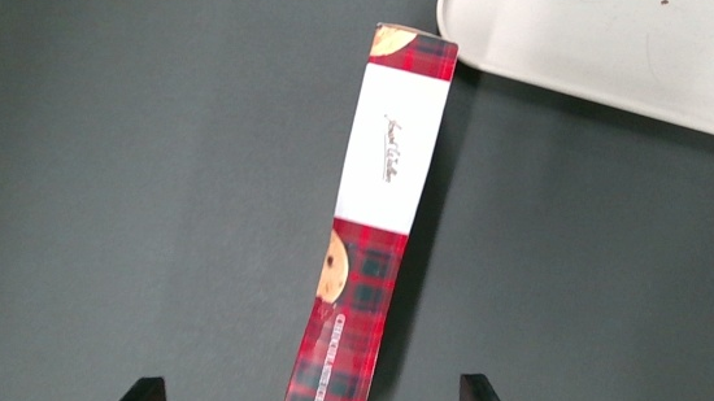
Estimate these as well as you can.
whats the distance gripper tips -> the box @ (x=365, y=262)
(in cm)
Answer: 7.9 centimeters
What's the forward offset of the tray @ (x=603, y=1) from the fingertips along the tool axis in cm?
Answer: 15.8 centimeters
Horizontal and vertical move so the jaws point at the tray @ (x=603, y=1) in cm?
Answer: right: 16.4 centimeters, up: 15.4 centimeters
